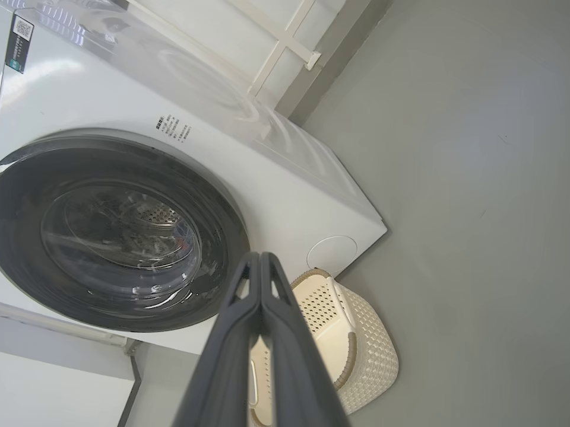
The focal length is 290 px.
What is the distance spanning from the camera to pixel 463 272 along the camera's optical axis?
1.523 feet

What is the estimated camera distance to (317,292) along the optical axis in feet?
1.95

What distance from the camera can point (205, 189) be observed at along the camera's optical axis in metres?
0.43

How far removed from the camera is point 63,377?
123.5cm

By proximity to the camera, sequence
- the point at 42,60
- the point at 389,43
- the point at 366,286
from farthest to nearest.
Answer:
the point at 389,43
the point at 366,286
the point at 42,60

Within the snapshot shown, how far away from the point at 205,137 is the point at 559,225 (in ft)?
1.54

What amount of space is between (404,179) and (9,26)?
671 mm

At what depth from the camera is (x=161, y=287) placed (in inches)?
23.95

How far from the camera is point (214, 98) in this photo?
0.49m

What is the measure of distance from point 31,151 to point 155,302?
15.16 inches

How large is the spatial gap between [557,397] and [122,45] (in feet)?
2.27

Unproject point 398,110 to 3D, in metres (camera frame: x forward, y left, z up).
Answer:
(0.737, -0.270, 0.249)

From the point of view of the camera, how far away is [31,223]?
43.1 cm

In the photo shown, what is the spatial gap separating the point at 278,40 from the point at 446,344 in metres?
1.09

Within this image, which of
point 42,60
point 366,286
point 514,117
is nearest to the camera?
point 42,60

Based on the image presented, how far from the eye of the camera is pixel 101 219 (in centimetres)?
50.5

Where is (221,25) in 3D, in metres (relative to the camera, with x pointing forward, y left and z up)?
(1.053, 0.232, 0.698)

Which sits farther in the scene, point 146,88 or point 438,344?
point 438,344

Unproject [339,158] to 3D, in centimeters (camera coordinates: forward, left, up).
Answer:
(86.4, -15.4, 15.7)

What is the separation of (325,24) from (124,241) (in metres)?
1.08

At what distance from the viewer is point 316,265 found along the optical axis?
0.62 meters

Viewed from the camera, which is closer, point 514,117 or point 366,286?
point 514,117
